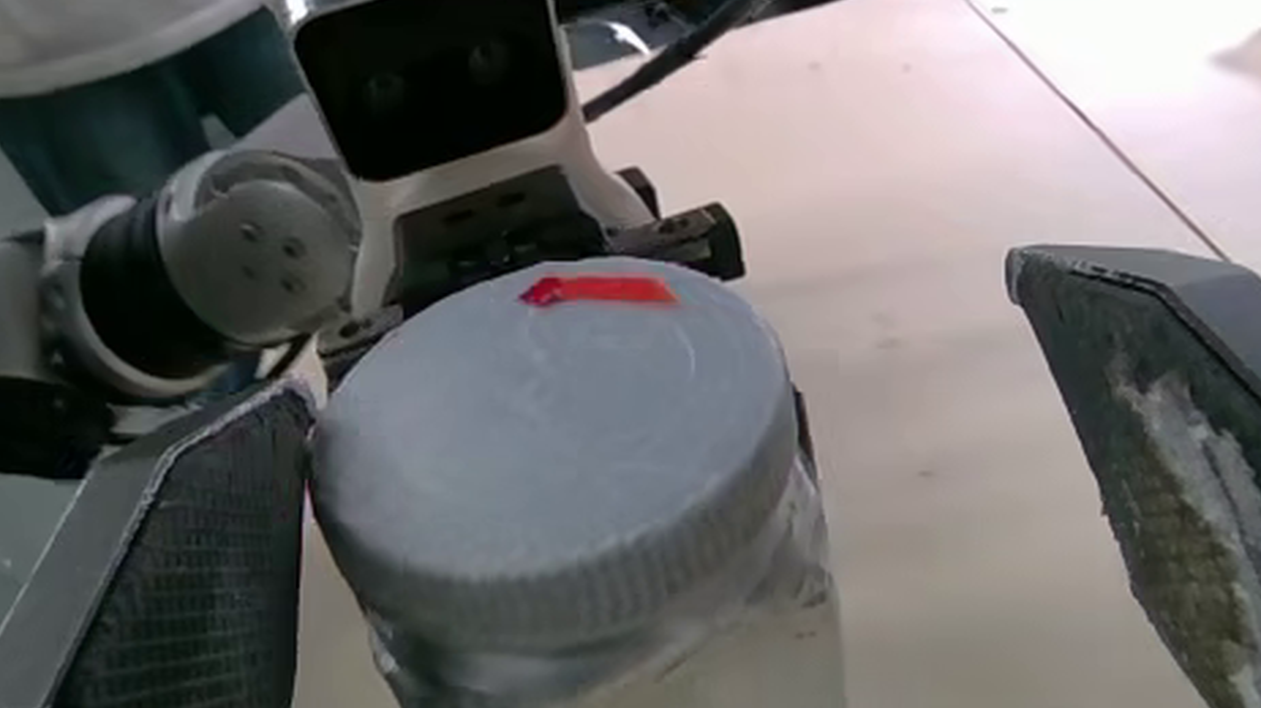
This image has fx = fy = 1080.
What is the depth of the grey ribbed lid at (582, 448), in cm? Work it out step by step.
Physical span ≈ 4.3 cm
Opposite edges: (322, 519), (790, 392)
Span in pixels = √((790 − 322)² + (519 − 392)²) = 485 px
Depth = focal length × physical span / span in pixels = 1080 × 4.3 / 485 = 9.6 cm
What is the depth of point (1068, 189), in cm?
46.4
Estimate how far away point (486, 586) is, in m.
0.08
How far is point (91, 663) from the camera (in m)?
0.06
